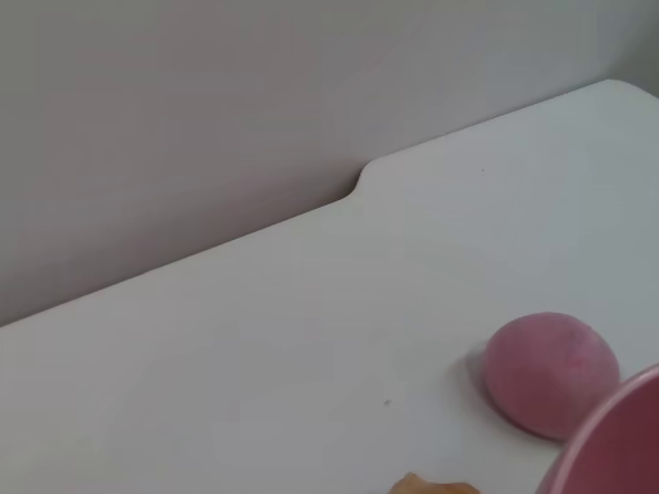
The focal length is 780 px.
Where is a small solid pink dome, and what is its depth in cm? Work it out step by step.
Position in the image: (550, 368)
Endpoints: (505, 413), (588, 327)
Size in pixels = sqrt((588 - 505)^2 + (413 - 327)^2) = 120 px
Physical size ≈ 5.9 cm
Depth = focal length * physical size / size in pixels = 780 * 5.9 / 120 = 38.4 cm
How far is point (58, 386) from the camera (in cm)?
35.0
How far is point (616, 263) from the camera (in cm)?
52.5
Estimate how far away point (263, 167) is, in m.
0.48
